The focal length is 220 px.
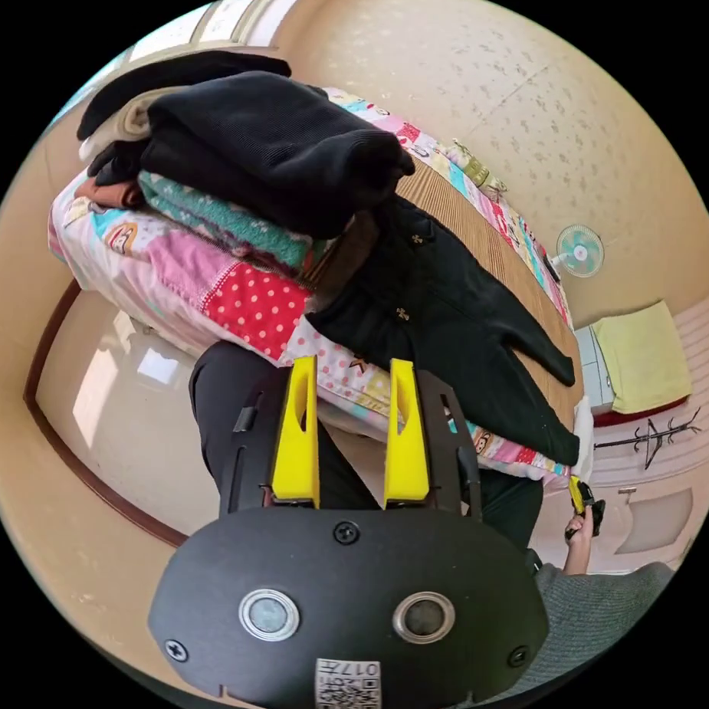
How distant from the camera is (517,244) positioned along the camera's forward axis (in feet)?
3.13

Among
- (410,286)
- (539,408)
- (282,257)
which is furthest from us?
(539,408)

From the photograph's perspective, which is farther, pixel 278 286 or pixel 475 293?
pixel 475 293

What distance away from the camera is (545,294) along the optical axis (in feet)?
3.01

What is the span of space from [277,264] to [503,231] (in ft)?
4.15

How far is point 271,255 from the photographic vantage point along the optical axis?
0.23m

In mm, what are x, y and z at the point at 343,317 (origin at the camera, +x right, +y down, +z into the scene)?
(-14, -49, 287)

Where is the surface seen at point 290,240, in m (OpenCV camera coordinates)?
(-0.075, -0.135, 0.229)

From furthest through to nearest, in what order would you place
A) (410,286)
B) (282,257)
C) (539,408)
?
1. (539,408)
2. (410,286)
3. (282,257)

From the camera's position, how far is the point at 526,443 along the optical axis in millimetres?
439

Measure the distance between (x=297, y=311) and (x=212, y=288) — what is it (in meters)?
0.12

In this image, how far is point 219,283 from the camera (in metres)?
0.26

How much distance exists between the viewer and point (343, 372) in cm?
30.0

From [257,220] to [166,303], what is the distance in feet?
0.61

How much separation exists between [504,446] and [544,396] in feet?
1.13

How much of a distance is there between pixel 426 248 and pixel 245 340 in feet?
1.27

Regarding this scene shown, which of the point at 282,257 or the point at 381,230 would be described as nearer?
the point at 282,257

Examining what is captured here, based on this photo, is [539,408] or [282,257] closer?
[282,257]

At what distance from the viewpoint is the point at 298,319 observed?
0.28 metres

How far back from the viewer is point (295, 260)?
0.24m

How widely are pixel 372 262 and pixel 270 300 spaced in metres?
0.17

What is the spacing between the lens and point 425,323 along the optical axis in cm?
35.5

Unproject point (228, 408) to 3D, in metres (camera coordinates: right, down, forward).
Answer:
(-0.146, 0.061, 0.220)
